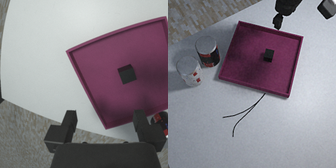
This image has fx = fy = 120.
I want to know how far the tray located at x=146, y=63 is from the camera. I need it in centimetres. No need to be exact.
It's roughly 29 centimeters from the lens.
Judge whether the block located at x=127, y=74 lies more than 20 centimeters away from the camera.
Yes.
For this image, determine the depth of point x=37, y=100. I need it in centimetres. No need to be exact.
About 40 centimeters from the camera.
